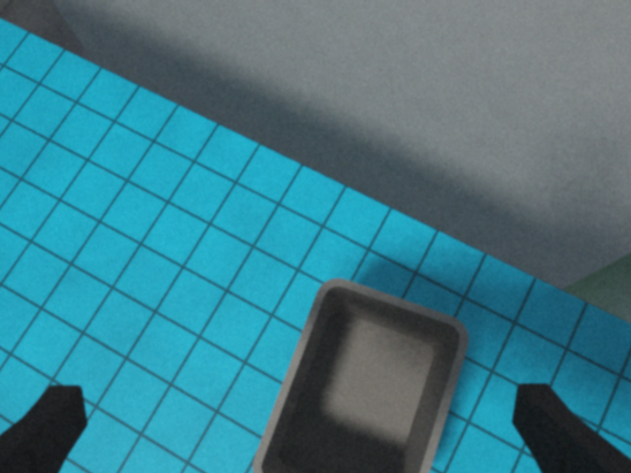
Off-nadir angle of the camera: 19°
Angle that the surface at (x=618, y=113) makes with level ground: 90°
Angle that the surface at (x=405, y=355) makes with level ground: 0°
